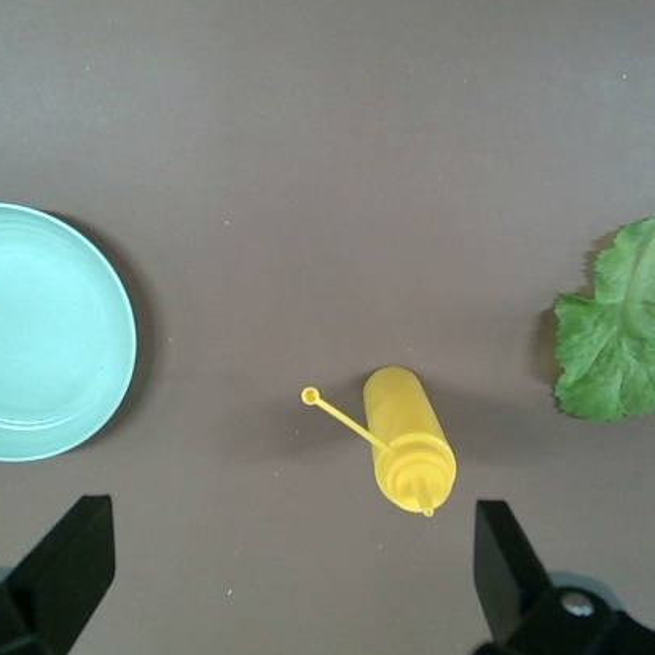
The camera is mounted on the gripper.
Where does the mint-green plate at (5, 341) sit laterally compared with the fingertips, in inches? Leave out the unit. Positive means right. -9.7
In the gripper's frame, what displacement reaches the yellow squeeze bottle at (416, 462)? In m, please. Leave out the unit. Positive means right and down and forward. [0.056, 0.060, 0.179]
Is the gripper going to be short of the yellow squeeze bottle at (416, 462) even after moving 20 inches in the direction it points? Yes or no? no
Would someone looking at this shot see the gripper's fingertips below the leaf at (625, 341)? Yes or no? yes
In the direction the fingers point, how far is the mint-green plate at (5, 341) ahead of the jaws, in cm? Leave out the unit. 31.6
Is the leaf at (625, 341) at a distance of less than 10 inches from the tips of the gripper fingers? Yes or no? no
